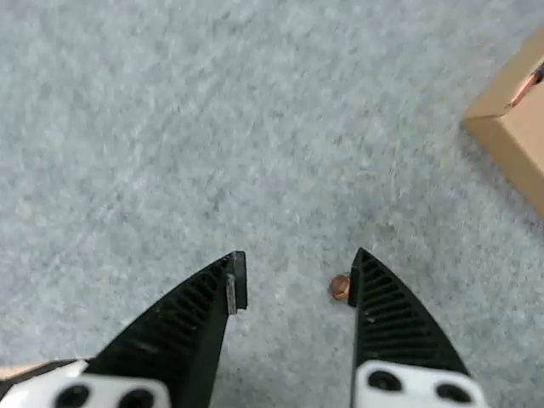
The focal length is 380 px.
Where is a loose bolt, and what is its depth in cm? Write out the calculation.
Location: (340, 286)
Edge pixels: (340, 274), (340, 299)
Apparent size = 299 − 274 = 25 px
Real size ≈ 1.8 cm
Distance from the camera = focal length × real size ÷ apparent size = 380 × 1.8 ÷ 25 = 27.4 cm
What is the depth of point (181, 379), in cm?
8.1
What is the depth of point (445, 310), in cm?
31.7
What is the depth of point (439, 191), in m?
0.301
